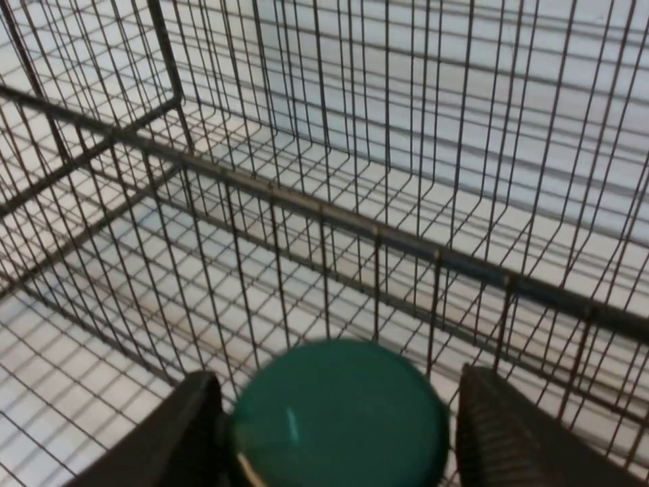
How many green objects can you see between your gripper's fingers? Just one
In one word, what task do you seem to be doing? Placing
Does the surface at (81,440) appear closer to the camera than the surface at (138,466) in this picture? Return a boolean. false
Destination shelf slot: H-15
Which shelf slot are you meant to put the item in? The item should go in shelf slot H-15.
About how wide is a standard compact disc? About 12 centimetres
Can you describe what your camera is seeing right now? I see a dark wire rack or basket with a grid of thin bars, set against a pale background. In front of it, a rounded dark green object sits between the dark fingers of my gripper.
